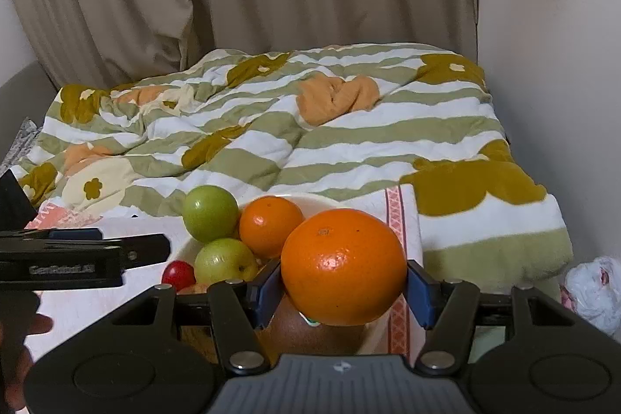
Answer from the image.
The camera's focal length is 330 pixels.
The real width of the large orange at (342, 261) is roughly 4.8 cm.
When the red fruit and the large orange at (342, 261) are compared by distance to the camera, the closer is the large orange.
